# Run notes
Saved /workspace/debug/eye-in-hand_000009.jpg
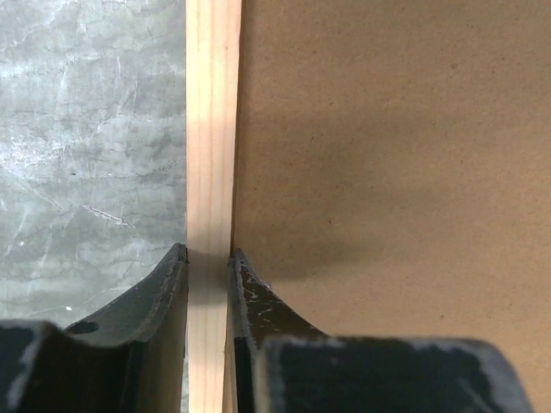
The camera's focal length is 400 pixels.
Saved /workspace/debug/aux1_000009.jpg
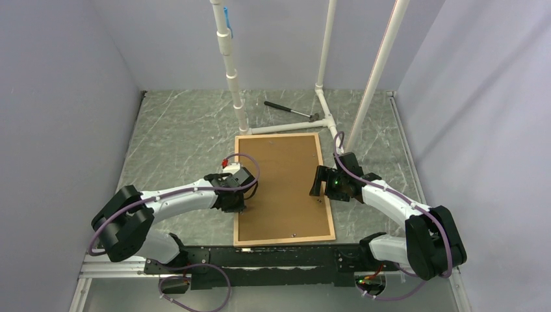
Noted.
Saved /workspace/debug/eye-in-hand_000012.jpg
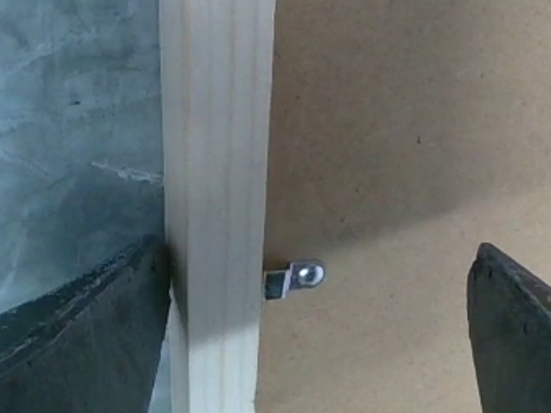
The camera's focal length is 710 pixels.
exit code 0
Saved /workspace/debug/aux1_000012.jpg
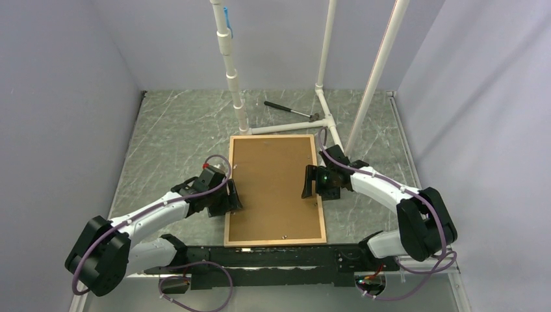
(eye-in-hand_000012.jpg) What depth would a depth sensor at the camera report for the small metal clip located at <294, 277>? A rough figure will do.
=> Maybe 16 cm.
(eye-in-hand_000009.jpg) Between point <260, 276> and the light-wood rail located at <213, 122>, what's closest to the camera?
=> The light-wood rail located at <213, 122> is nearer the lens.
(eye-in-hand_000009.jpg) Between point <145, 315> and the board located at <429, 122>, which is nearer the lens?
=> I'd say point <145, 315>.
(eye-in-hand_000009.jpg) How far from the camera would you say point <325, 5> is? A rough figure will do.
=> About 12 cm from the camera.
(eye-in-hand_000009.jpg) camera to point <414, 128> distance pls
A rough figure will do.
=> About 14 cm from the camera.
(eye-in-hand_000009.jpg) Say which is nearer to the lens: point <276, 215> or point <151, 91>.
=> Point <151, 91> is nearer the lens.
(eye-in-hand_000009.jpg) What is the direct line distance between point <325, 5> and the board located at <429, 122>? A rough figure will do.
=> approx 5 cm
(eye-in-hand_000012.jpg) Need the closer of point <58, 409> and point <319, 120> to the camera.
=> Point <58, 409>, it seems.
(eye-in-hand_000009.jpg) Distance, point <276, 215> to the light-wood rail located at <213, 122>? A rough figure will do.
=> About 4 cm, straight-line.
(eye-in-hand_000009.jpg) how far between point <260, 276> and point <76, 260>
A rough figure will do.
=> 8 cm or so.
